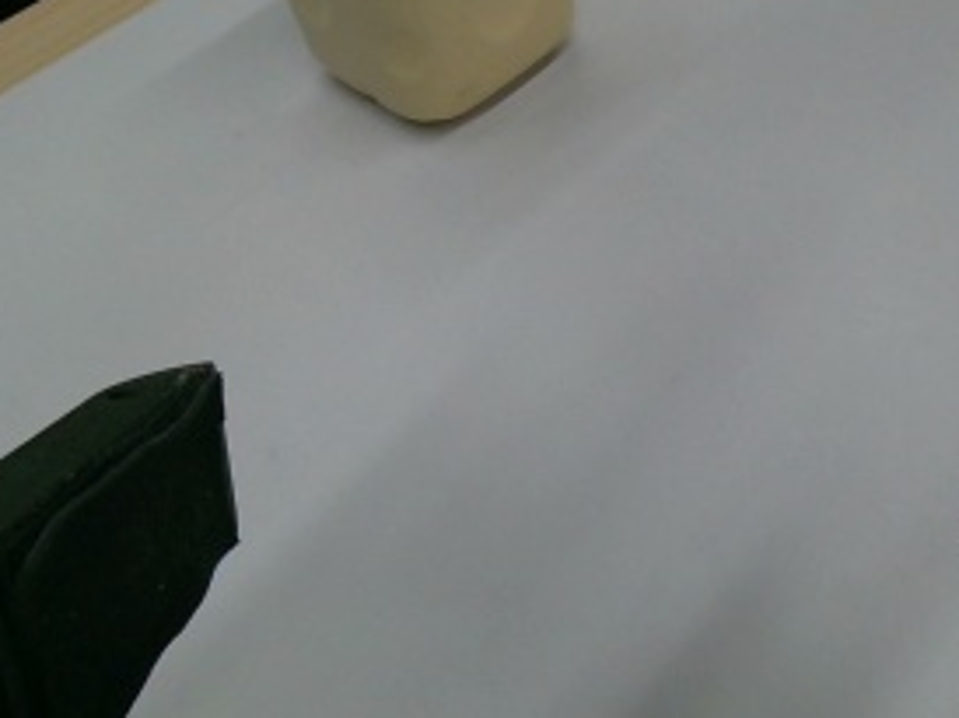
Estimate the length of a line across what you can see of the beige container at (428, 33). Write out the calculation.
Physical size ~ 8.6 cm
Edge pixels: (313, 45), (554, 45)
Apparent size = 554 - 313 = 241 px
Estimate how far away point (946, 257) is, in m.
0.22
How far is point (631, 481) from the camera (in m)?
0.19
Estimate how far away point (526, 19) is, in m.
0.26
